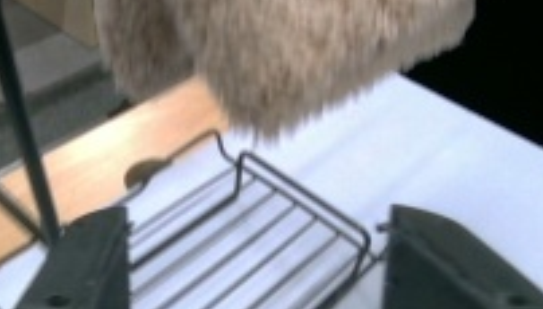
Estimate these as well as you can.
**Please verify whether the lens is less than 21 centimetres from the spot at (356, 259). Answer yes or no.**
No

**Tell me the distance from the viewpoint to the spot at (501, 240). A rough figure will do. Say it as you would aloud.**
Forty-four centimetres

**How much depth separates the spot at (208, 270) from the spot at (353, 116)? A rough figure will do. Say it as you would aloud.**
Fifteen centimetres

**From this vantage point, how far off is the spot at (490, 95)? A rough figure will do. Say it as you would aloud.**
One hundred thirty-five centimetres

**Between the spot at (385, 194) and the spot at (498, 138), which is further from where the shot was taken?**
The spot at (498, 138)

